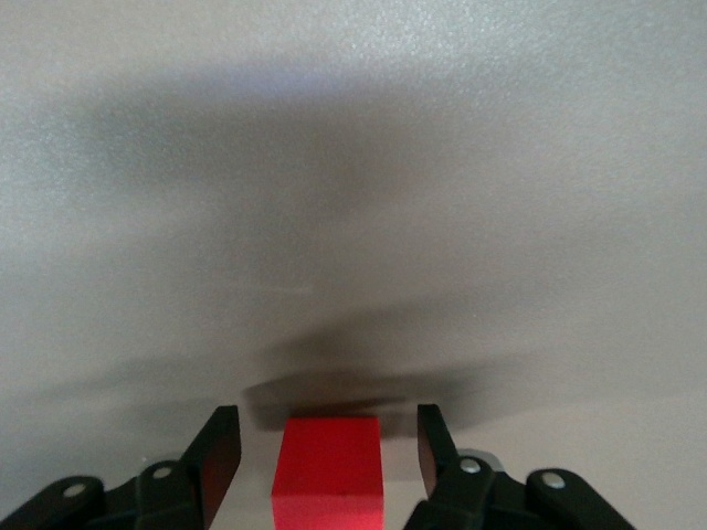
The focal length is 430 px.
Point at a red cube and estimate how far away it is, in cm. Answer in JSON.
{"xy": [326, 464], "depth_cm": 14.1}
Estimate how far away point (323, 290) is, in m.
0.140
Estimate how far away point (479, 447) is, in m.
0.166
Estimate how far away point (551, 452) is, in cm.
16.6
